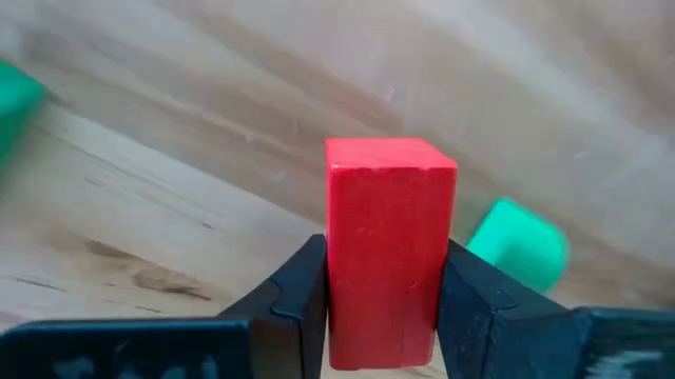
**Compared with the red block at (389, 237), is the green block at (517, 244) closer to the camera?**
No.

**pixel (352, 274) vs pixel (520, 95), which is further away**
Pixel (520, 95).

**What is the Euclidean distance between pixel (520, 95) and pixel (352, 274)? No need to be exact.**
About 10cm.

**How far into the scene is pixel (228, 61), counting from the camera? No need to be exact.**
About 12cm.

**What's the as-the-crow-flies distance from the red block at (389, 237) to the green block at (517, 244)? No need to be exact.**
About 8cm.

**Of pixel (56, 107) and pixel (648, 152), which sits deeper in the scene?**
Pixel (648, 152).

